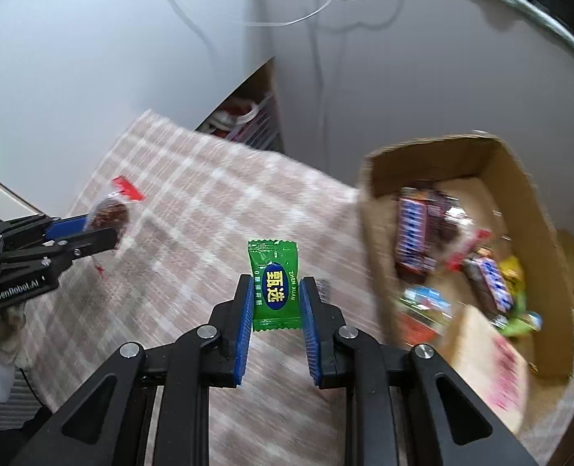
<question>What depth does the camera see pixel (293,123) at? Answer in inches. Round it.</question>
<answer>30 in.</answer>
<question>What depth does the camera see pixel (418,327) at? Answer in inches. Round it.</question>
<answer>6 in.</answer>
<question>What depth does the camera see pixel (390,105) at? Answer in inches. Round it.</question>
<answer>20 in.</answer>
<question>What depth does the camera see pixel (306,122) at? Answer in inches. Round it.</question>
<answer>29 in.</answer>
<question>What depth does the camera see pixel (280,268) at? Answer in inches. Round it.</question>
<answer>5 in.</answer>
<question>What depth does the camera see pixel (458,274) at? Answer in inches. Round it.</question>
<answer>7 in.</answer>
